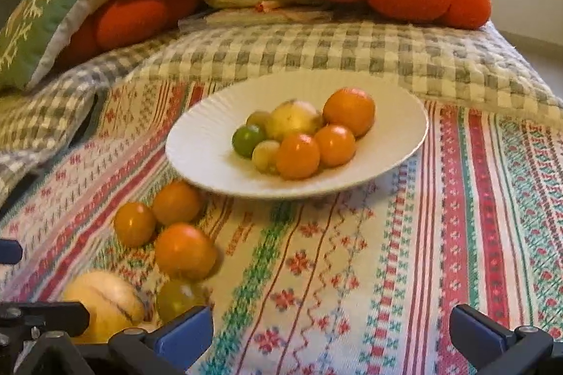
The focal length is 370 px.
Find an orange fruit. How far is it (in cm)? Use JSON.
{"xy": [348, 108], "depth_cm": 28.5}
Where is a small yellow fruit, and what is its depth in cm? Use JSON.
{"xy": [111, 300], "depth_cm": 17.3}
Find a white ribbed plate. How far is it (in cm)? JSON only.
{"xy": [199, 147], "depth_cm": 28.6}
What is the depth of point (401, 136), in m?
0.274
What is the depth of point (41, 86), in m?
0.404
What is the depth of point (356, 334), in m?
0.192
